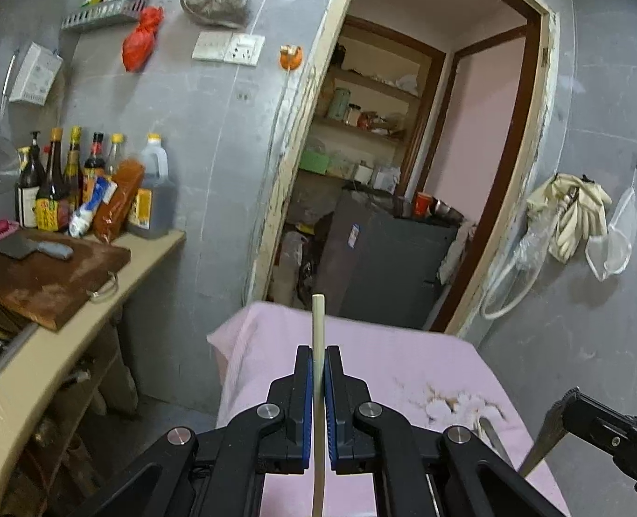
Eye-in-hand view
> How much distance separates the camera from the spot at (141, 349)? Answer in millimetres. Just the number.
842
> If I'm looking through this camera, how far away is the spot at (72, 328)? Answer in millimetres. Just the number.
290
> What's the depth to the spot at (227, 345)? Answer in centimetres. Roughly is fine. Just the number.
47
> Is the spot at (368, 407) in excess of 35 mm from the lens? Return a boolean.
true
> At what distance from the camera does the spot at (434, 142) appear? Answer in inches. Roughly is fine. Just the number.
67
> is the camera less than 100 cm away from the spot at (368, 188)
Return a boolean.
false
